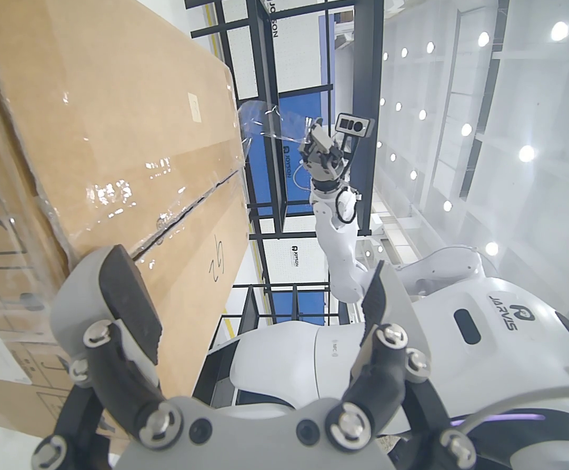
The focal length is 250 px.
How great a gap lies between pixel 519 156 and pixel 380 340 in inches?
196.47

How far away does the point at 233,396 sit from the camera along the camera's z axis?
1.752ft

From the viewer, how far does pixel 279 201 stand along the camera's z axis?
102.5 centimetres

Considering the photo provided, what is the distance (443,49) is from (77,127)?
5846 mm

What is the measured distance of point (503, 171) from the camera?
12.932ft

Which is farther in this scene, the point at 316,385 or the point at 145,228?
the point at 316,385

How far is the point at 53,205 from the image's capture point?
0.241ft

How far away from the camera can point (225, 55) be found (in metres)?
2.688

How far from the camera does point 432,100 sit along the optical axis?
4714 mm

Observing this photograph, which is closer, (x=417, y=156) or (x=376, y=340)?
(x=376, y=340)

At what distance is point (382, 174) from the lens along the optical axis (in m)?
5.877

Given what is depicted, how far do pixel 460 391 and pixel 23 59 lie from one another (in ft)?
1.746

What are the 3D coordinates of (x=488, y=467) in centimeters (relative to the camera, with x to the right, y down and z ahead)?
(37.0, 41.1, 41.2)

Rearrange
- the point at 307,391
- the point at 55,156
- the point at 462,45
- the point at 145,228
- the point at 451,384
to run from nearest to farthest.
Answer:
the point at 55,156 < the point at 145,228 < the point at 451,384 < the point at 307,391 < the point at 462,45

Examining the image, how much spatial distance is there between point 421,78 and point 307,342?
5.809m

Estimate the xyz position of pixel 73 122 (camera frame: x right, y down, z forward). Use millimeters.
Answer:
(-75, -41, 82)

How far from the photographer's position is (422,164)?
16.982 feet

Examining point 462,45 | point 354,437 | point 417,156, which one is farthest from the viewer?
point 417,156

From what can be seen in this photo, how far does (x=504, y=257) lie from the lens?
158.14 inches

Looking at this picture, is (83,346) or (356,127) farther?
(356,127)

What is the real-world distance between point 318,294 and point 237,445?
10.496 ft

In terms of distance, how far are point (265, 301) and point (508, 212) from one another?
382.4 centimetres

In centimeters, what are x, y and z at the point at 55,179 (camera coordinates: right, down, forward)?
(-7.5, -1.9, 7.4)
